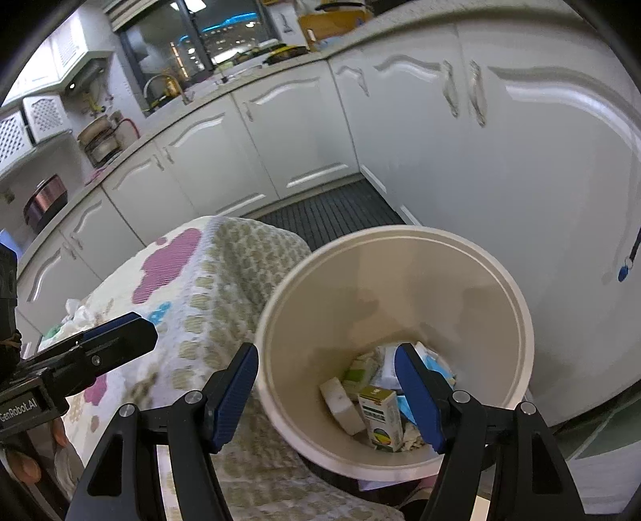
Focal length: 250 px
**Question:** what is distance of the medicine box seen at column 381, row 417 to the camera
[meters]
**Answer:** Roughly 0.298 m.

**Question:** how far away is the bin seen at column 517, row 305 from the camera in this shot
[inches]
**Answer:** Roughly 6.9 in.

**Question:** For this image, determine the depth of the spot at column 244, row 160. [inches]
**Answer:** Estimated at 43.1 in.

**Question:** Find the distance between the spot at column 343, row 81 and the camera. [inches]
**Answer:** Estimated at 30.2 in.

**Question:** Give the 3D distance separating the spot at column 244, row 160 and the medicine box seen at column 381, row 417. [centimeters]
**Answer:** About 122.9 cm, straight-line.

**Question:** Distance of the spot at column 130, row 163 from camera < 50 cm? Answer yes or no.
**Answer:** No.

